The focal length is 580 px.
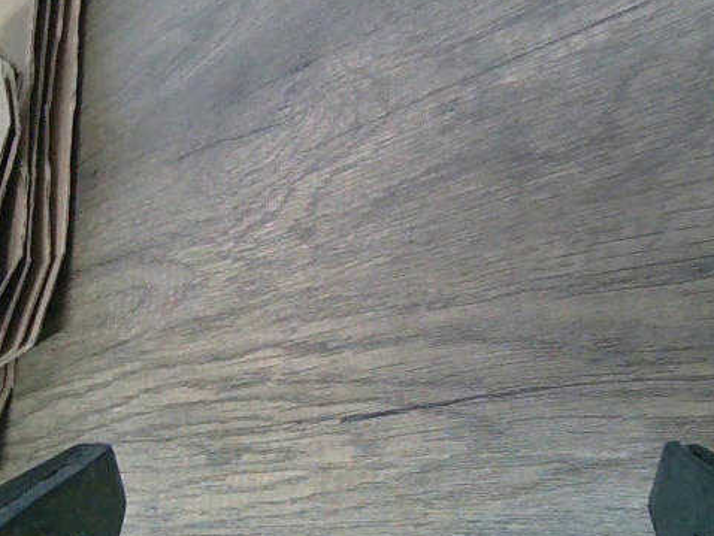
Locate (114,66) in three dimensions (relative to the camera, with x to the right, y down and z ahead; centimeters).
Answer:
(-15.5, -12.9, 37.5)

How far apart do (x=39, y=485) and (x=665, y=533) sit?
92 mm

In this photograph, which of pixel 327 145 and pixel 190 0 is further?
pixel 190 0

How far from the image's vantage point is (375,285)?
0.691ft

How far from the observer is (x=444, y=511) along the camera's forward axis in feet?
0.576

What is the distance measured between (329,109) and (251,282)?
8.0 cm

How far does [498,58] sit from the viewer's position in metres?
0.201

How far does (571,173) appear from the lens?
175mm

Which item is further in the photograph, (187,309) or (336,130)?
(187,309)

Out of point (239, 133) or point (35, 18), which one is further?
point (35, 18)

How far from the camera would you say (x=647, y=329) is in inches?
6.00

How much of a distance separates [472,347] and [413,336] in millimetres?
22

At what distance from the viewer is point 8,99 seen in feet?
1.224

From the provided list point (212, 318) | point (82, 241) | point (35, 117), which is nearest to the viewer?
point (212, 318)

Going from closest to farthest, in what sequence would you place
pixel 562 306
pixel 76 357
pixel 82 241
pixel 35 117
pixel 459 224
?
pixel 562 306 < pixel 459 224 < pixel 76 357 < pixel 82 241 < pixel 35 117

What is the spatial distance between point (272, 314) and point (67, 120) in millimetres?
244

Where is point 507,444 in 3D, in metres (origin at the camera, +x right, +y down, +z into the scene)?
(0.044, 0.052, 0.169)

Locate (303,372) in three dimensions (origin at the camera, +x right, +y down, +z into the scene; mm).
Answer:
(-20, 40, 222)

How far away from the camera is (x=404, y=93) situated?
0.223 m

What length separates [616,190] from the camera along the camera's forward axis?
166 mm

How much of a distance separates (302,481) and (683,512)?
149 millimetres

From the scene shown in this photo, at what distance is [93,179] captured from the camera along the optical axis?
1.173ft

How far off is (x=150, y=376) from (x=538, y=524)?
19.2 centimetres
